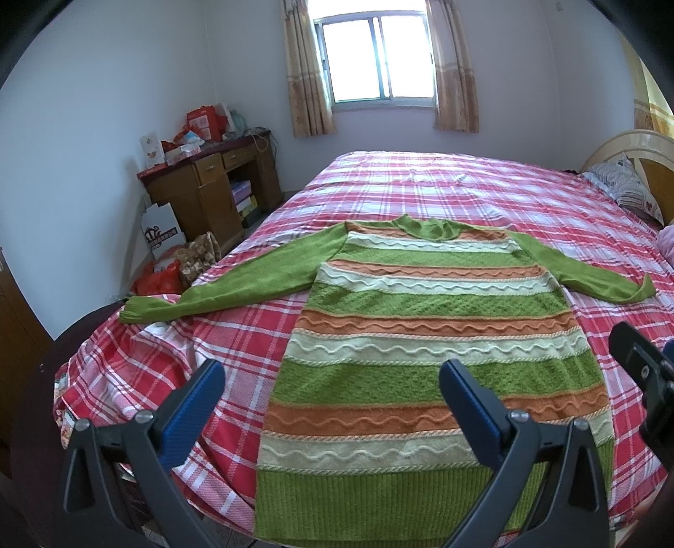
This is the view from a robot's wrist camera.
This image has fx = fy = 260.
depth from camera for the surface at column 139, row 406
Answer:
The surface at column 139, row 406 sits about 0.205 m away.
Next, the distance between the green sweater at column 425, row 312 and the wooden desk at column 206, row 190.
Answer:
Somewhere around 1.607 m.
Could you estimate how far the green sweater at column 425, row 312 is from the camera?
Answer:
Approximately 0.274 m.
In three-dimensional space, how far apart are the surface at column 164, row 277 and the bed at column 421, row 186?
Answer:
Straight line: 1.461 m.
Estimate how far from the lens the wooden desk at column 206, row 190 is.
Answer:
1.442 m from the camera.
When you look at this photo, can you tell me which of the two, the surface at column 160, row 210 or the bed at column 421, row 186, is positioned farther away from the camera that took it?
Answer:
The farther one is the surface at column 160, row 210.
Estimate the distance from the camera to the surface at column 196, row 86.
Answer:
Depth: 1.637 m.
